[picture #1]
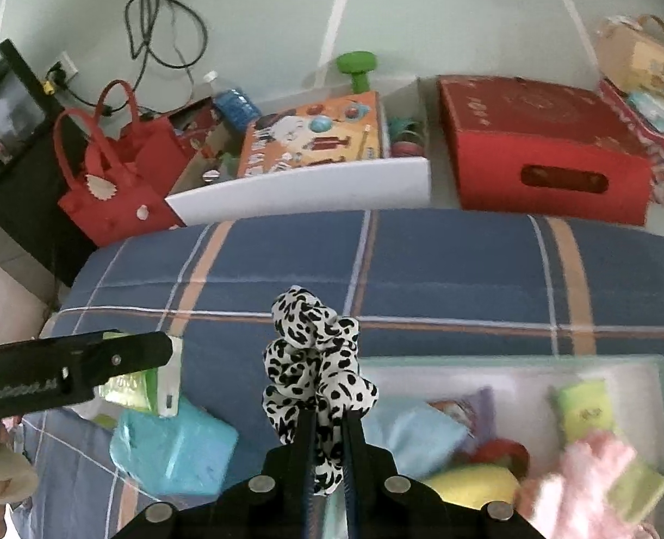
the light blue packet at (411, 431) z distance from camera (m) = 0.19
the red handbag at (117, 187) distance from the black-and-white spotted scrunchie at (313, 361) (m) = 0.58
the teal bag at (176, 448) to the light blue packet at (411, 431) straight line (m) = 0.17
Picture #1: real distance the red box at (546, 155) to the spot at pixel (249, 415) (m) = 0.49
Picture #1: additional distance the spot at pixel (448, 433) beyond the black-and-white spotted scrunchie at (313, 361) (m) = 0.04
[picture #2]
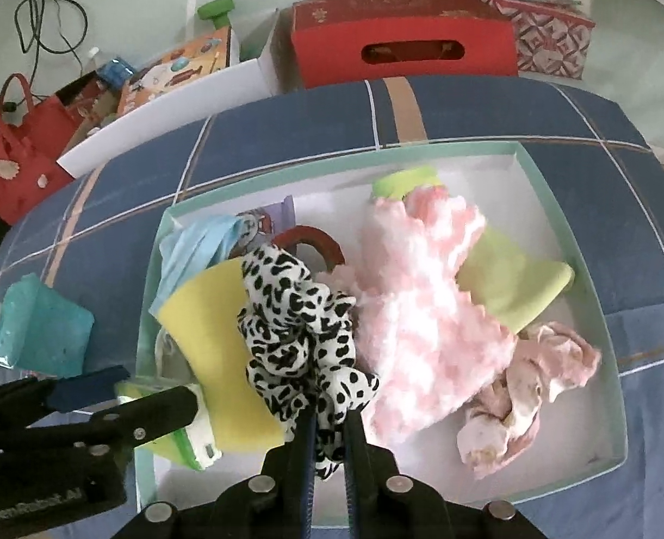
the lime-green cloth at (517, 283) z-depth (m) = 0.18
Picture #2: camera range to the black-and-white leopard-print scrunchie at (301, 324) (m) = 0.12
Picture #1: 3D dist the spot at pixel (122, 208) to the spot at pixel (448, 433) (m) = 0.64
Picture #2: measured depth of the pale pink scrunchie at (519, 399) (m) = 0.14
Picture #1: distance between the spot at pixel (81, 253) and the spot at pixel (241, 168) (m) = 0.45
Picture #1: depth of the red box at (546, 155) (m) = 0.37
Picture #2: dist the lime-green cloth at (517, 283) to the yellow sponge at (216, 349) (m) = 0.17
